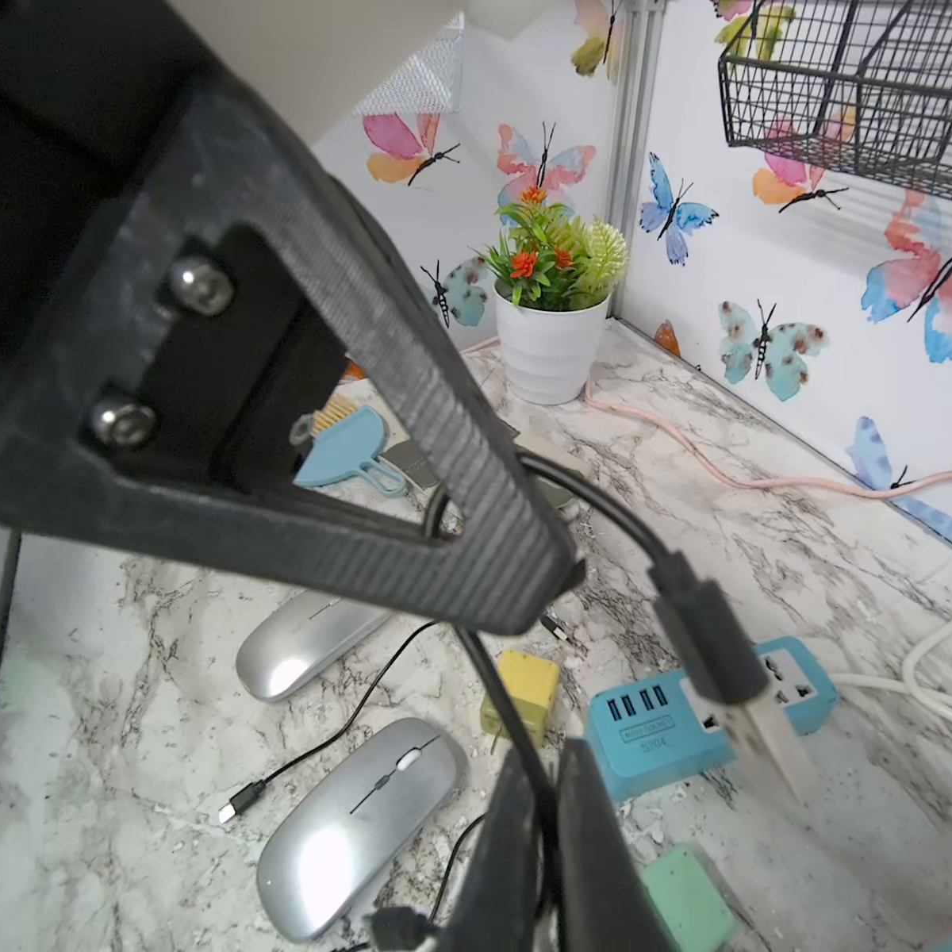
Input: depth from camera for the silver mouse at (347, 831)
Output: Approximately 27.8 centimetres.
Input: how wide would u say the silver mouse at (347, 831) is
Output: Approximately 5.6 centimetres.
